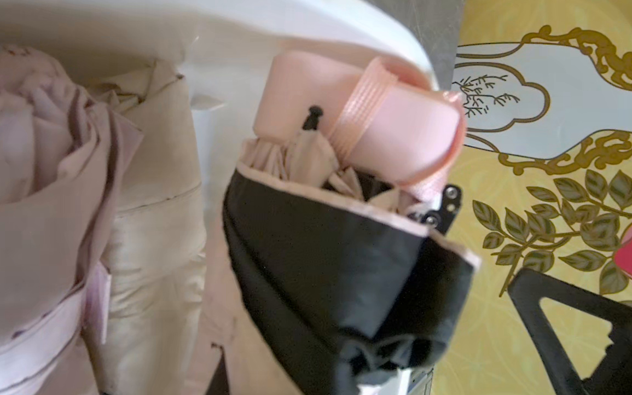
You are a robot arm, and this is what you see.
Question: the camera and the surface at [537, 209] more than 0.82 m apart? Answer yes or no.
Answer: No

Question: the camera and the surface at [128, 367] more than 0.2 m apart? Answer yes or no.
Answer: No

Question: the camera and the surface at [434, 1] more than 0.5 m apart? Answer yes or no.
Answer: No

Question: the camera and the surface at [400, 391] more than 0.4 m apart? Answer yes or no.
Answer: No

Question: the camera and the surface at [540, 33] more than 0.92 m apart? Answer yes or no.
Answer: No

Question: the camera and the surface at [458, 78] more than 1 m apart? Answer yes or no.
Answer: No

